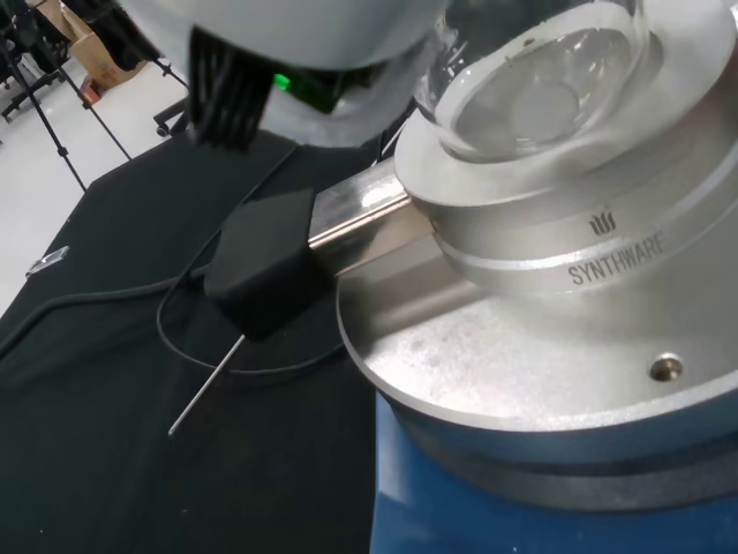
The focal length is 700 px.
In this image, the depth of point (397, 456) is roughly 18.9 centimeters.
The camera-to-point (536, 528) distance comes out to 15.2 centimeters.
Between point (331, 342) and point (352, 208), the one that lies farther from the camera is point (331, 342).
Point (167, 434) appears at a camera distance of 35.9 centimeters.
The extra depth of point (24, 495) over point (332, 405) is 7.4 centimeters.
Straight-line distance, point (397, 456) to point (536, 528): 4.7 centimeters.
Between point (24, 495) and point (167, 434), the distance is 9.7 centimeters.
